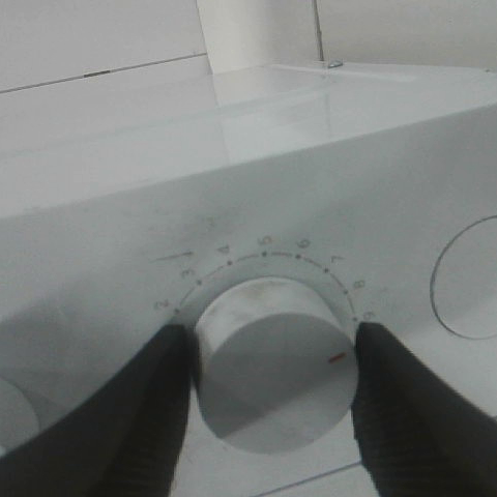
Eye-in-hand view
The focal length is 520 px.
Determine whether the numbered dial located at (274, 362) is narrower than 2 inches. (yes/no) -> yes
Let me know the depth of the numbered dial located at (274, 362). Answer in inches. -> 4.3
